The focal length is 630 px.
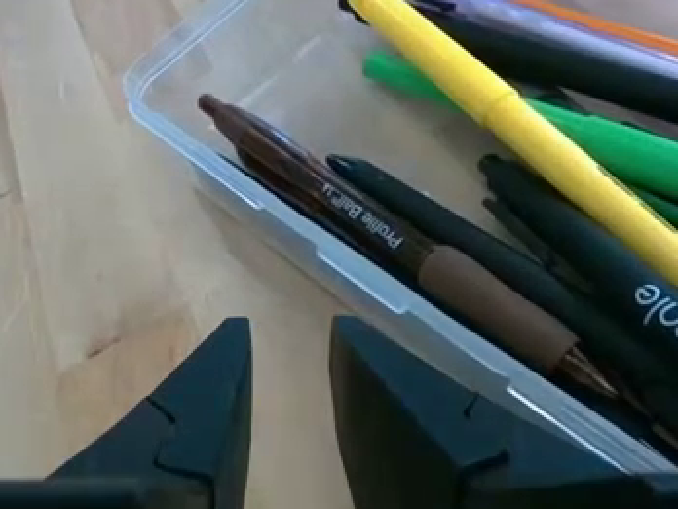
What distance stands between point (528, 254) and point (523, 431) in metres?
0.083

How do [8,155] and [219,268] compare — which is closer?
[219,268]

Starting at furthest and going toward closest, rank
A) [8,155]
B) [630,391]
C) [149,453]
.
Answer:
1. [8,155]
2. [630,391]
3. [149,453]

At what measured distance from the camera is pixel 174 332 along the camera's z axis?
17.2cm

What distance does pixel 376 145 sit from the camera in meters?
0.193

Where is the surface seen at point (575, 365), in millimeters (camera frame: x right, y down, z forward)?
(44, 21, 128)

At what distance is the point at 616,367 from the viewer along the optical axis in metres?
0.125

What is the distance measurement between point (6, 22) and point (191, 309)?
214 mm

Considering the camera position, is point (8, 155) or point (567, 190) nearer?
point (567, 190)

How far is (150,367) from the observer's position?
0.548 feet

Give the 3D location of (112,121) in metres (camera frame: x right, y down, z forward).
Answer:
(-0.085, -0.050, 0.229)

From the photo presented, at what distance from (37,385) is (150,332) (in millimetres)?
37

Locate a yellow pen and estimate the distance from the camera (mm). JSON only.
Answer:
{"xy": [558, 170], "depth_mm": 141}

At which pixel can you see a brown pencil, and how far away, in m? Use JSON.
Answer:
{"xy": [402, 246], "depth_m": 0.151}

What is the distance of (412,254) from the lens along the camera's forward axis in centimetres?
14.9

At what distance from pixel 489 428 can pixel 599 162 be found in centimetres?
9.0

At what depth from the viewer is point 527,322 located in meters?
0.132

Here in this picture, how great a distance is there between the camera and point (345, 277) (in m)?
0.158

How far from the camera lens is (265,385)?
0.518ft

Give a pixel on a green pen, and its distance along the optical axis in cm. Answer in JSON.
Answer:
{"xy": [675, 188], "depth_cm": 13.5}
